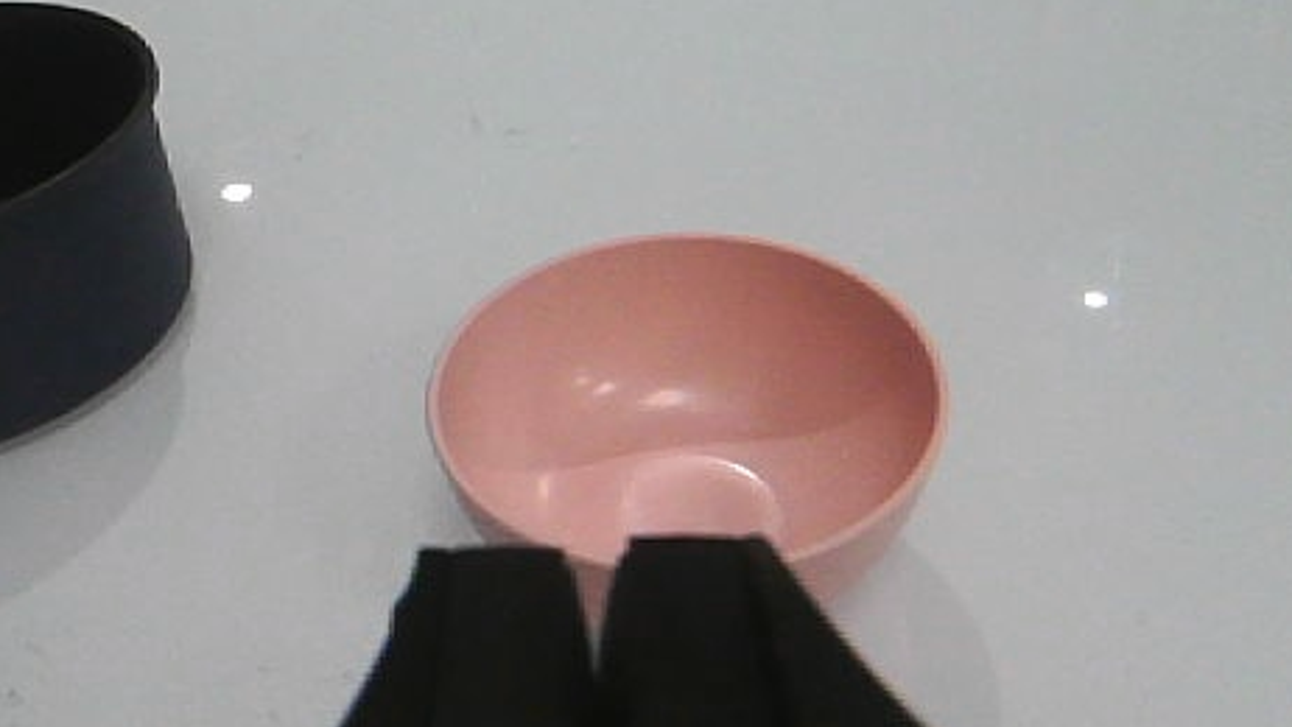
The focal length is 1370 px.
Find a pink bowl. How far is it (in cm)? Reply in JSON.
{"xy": [655, 384], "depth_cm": 41.4}
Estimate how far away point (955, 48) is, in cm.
62.0
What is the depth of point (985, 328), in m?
0.458
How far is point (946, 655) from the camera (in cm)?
35.2
